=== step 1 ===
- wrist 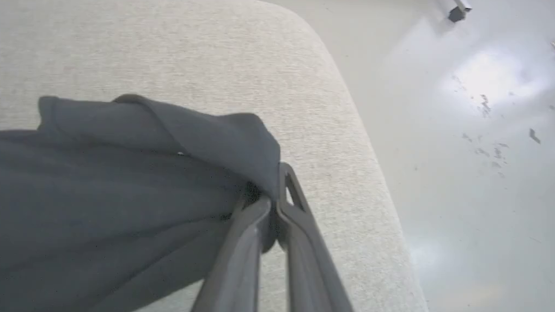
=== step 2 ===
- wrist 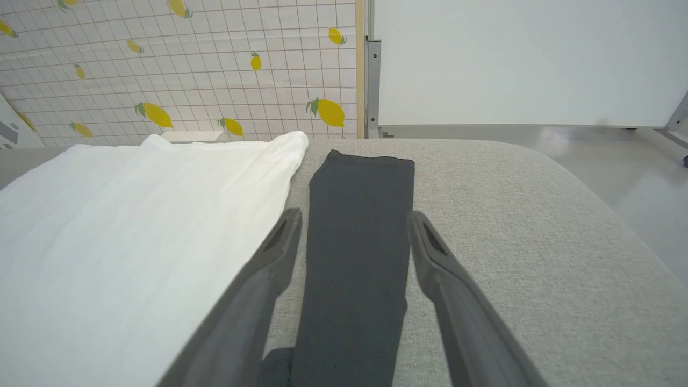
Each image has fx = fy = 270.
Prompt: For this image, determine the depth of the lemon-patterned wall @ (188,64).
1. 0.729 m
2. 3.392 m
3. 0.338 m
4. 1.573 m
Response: 1

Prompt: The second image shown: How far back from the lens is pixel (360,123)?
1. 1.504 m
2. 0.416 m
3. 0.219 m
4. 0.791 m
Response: 4

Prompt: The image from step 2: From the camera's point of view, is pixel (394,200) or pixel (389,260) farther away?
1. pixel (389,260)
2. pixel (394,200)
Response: 2

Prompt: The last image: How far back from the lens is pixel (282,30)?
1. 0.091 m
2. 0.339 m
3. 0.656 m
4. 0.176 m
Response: 3

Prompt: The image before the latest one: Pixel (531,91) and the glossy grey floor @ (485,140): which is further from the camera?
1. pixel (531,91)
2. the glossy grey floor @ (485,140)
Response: 1

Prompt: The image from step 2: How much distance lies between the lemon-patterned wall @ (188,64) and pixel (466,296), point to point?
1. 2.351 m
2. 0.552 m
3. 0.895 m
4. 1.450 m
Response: 3

